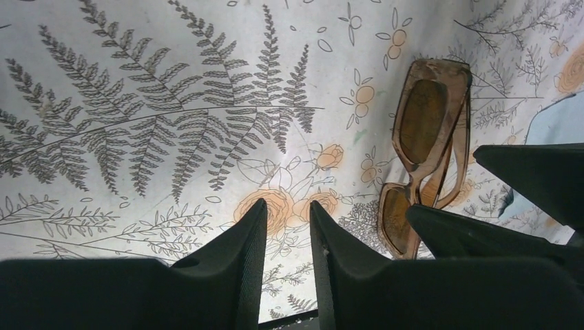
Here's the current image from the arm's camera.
Input: How far to go forward till I'm level with the cloth near x=189, y=106, in m? Digits only.
Output: 0.034
Input: is the gripper right of the cloth near x=189, y=106
Output: Yes.
